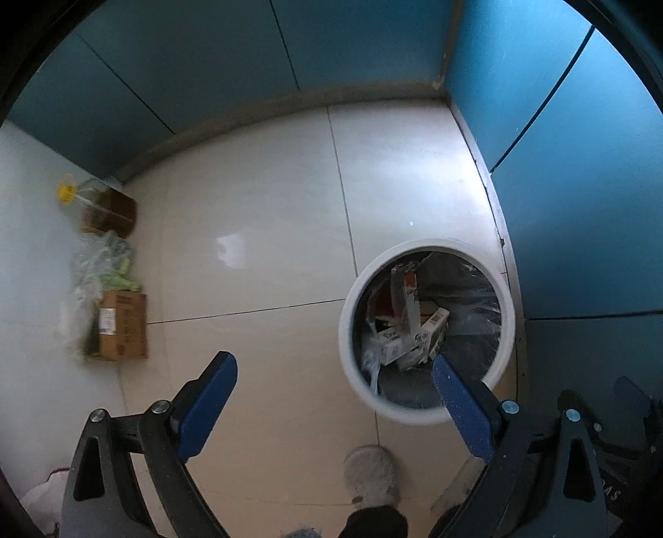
Where in the image can you see a round white trash bin? -> [346, 331]
Do you see a brown cardboard box anywhere? Yes or no? -> Yes.
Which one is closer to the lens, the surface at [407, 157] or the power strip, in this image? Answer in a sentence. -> I can't tell, because I don't see any power strip.
If I'm looking through this camera, how far away is the surface at [239, 219]? Answer in a sentence. -> The distance from the camera to the surface at [239, 219] comes out to 64.5cm.
